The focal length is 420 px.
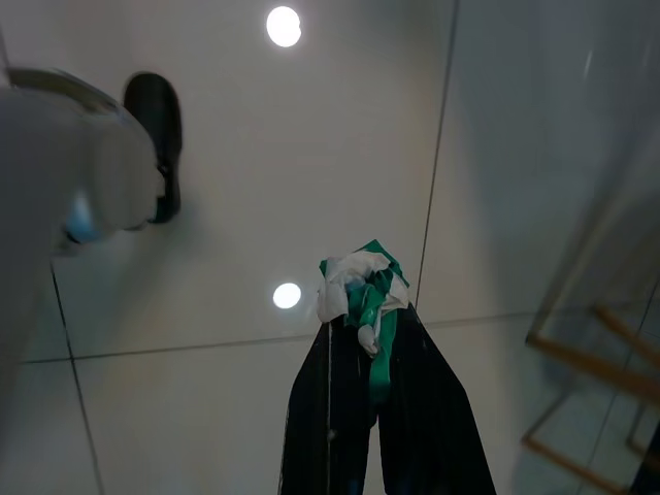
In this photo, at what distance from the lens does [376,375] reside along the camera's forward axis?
0.074m

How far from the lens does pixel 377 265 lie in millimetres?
92

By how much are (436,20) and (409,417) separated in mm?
614

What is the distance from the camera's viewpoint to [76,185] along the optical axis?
0.209 metres

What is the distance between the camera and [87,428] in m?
0.637

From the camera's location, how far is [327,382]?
0.238 feet

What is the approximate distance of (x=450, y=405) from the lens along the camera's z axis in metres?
0.072

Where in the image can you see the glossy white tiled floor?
[257, 155]

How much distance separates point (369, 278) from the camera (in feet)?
0.295

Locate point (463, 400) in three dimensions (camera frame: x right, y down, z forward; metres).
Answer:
(0.023, 0.028, 0.073)

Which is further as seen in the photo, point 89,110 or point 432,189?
point 432,189

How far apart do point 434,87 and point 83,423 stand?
726 mm

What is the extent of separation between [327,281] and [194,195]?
1.693ft

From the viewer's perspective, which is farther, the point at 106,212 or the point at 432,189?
the point at 432,189

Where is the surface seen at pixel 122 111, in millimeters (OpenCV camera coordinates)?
(-130, -80, 259)

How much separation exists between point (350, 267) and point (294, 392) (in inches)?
1.15

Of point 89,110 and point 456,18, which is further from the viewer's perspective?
point 456,18

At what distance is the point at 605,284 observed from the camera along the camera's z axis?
82.1 centimetres
